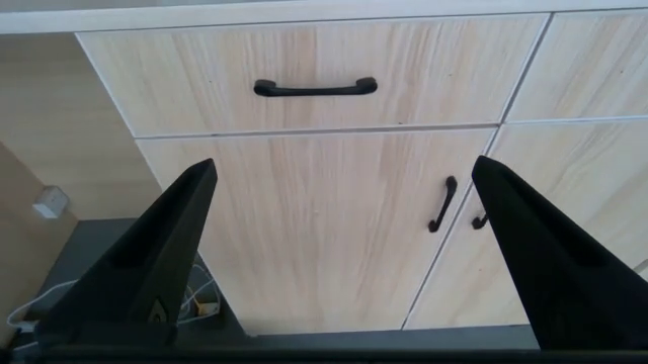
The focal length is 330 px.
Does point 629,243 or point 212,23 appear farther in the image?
point 629,243

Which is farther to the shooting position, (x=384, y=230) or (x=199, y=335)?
(x=199, y=335)

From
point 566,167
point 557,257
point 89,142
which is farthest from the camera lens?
point 89,142

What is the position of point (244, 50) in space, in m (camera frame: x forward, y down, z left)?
(0.335, -0.132, 0.080)

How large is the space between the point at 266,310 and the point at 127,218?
2.588ft

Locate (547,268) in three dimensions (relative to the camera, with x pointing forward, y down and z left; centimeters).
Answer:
(8.2, 2.1, -5.5)

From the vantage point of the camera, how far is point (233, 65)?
34.7 centimetres

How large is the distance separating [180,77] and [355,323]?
878 millimetres

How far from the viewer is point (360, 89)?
1.218 feet

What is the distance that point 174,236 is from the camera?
87mm

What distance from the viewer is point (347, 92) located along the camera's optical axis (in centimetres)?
37.2

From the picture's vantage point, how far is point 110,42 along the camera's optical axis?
31.6 centimetres

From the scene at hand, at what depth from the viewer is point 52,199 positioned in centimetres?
118.7

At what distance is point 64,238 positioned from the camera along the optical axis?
126.2 cm

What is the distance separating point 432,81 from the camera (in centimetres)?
38.3

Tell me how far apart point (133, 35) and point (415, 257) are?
633 mm

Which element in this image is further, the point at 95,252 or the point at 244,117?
the point at 95,252

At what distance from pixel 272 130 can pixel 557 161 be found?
1.469 feet

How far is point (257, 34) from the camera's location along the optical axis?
0.323 metres

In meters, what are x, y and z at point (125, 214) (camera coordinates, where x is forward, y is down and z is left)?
(1.332, 0.133, 0.797)

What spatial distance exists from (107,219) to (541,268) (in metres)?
1.529

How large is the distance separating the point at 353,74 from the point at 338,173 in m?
0.172

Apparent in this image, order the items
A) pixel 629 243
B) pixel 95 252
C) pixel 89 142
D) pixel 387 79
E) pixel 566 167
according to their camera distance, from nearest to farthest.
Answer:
1. pixel 387 79
2. pixel 566 167
3. pixel 629 243
4. pixel 89 142
5. pixel 95 252
